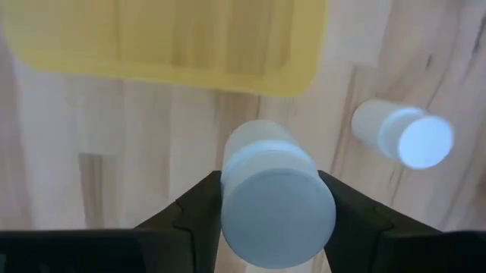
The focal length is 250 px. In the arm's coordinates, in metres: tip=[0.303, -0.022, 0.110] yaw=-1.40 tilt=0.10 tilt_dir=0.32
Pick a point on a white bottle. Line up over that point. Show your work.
White bottle: pixel (273, 193)
Spot straight below the gripper: (268, 180)
Gap right in the image ≈ -0.001 m
Gap up in the image ≈ 0.009 m (as if seen from straight overhead; perspective puts the point's pixel below the landing spot)
Image right, in the arm's axes = (cos(yaw), sin(yaw)) = (cos(-1.40), sin(-1.40)) = (0.170, -0.985)
Image up, in the arm's axes = (-sin(yaw), cos(yaw)) = (0.985, 0.170)
Move = gap right * image right + gap up * image up = -0.001 * (0.170, -0.985) + 0.009 * (0.985, 0.170) = (0.009, 0.003) m
New position = tip + move = (0.303, -0.022) + (0.009, 0.003) = (0.312, -0.019) m
Distance to move = sqrt(0.009^2 + 0.003^2) = 0.009 m
Already lined up (within 0.02 m)? 0.009 < 0.02, so yes
